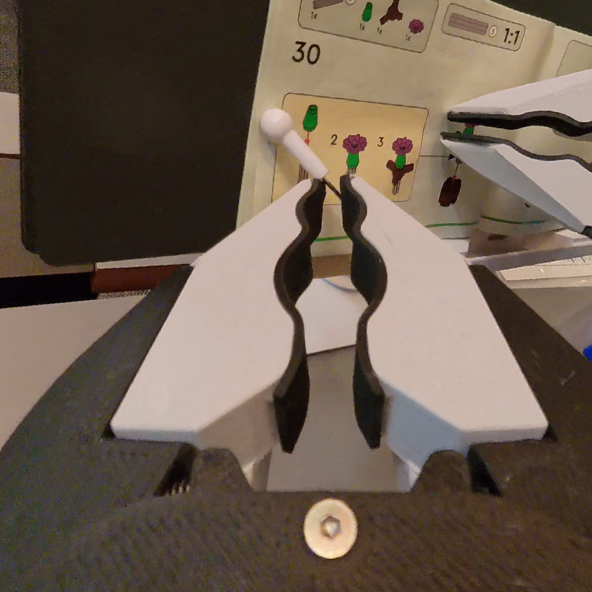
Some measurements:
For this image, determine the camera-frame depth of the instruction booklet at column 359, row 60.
about 13.8 cm
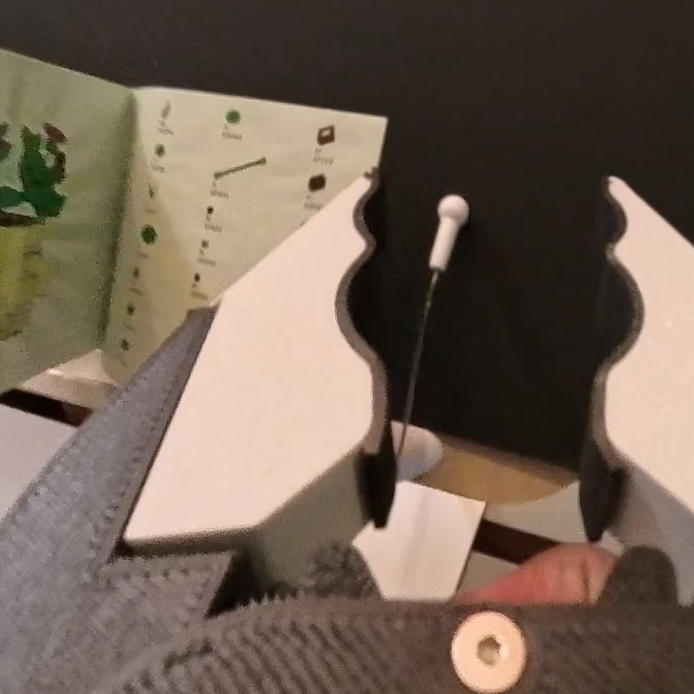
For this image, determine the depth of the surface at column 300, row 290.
about 10.0 cm
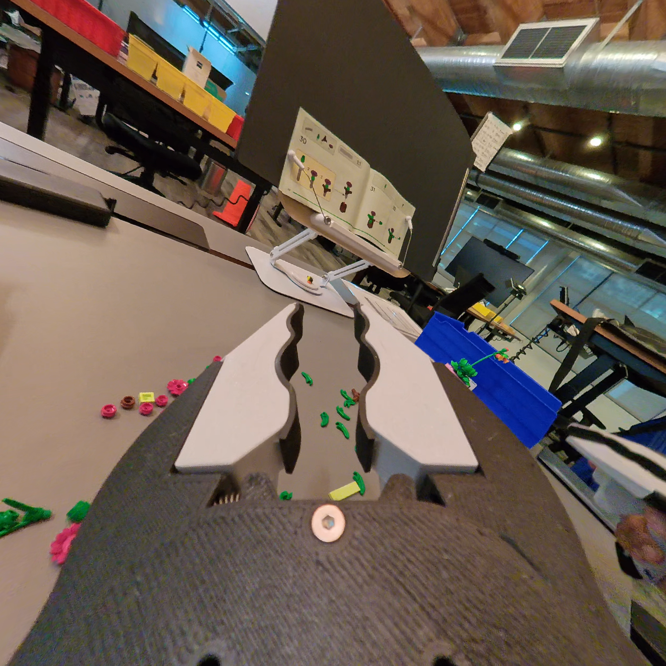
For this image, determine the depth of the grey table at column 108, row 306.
about 23.4 cm
